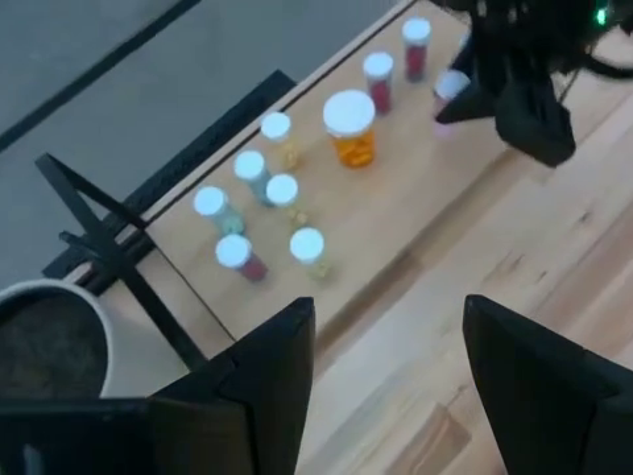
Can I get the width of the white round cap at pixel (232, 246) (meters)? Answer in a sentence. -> Width-wise, the white round cap at pixel (232, 246) comes in at 0.029 m.
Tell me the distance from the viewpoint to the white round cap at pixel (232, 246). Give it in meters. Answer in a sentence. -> In this image, the depth of the white round cap at pixel (232, 246) is roughly 0.339 m.
